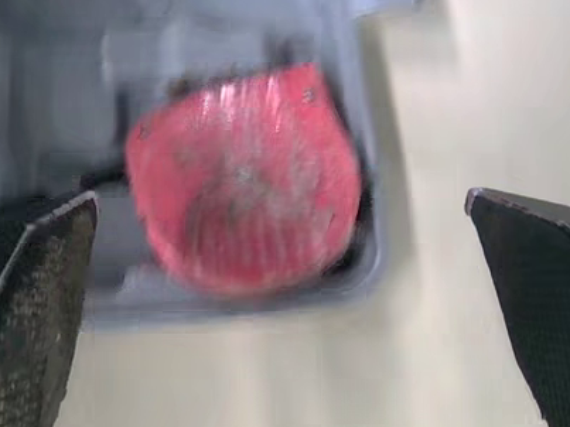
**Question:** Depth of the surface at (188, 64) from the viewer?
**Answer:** 16.4 cm.

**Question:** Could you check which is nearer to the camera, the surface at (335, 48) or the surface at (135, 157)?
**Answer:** The surface at (135, 157).

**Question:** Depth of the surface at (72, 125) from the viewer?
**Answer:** 15.7 cm.

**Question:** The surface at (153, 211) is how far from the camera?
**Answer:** 14.3 cm.

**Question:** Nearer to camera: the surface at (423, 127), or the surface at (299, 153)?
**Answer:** The surface at (299, 153).

